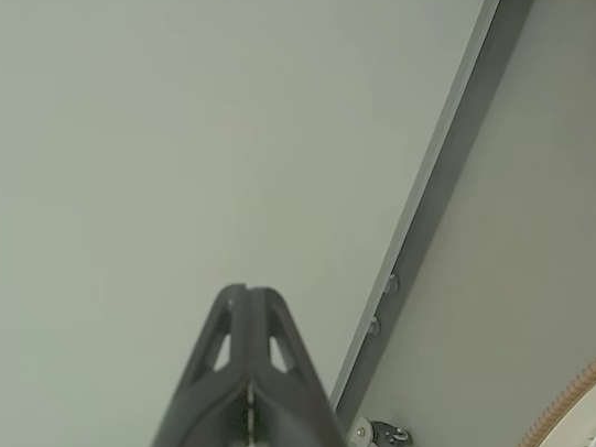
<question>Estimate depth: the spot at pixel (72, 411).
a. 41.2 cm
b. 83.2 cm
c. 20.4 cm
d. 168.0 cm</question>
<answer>b.</answer>
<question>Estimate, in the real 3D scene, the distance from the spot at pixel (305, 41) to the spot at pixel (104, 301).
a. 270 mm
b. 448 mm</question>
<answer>b.</answer>
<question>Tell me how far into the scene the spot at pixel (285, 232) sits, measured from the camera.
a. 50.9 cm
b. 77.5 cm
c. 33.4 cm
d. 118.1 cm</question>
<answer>b.</answer>
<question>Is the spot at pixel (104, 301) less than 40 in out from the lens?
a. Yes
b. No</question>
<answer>a.</answer>
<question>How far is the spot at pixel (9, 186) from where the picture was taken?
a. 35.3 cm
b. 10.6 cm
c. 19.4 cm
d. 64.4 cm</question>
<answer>d.</answer>
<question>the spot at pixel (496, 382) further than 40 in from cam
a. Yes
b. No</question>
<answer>b.</answer>
